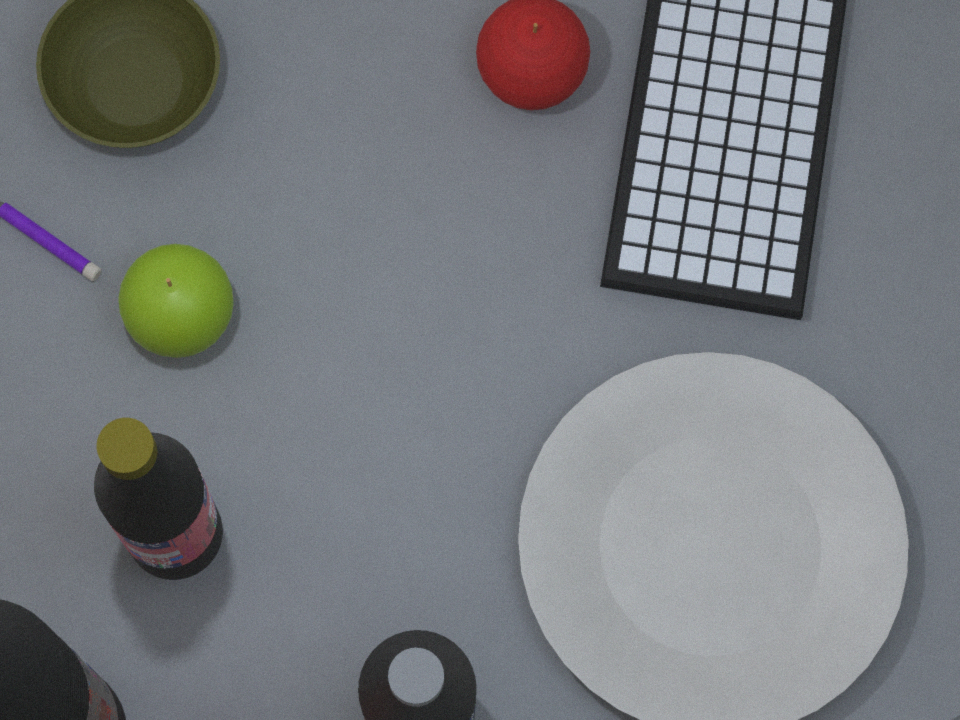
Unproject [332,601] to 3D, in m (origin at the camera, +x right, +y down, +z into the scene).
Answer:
(-0.091, 0.149, 1.435)

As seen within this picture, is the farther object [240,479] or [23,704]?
[240,479]

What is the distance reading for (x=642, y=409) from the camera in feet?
4.782

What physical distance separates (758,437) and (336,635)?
11.48 inches

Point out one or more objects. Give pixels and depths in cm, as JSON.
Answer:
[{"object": "bowl", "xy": [127, 68], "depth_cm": 152.5}, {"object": "plate", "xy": [713, 541], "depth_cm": 144.5}]

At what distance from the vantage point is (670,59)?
151.8 cm

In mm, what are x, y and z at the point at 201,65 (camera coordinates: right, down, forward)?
(-181, -192, 1513)

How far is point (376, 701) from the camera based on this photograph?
4.202 feet

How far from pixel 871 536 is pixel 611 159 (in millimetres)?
297

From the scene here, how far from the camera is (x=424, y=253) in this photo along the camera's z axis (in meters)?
1.497

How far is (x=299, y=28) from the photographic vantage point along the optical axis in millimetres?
1539

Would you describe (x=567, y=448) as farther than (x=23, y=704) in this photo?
Yes

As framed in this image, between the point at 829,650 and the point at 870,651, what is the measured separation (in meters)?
0.025

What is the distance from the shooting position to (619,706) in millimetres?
1399

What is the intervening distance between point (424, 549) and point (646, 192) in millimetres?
270

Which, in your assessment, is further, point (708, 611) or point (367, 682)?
point (708, 611)

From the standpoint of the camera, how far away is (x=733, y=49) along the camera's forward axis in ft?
4.988

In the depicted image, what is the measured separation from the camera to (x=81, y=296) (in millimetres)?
1486
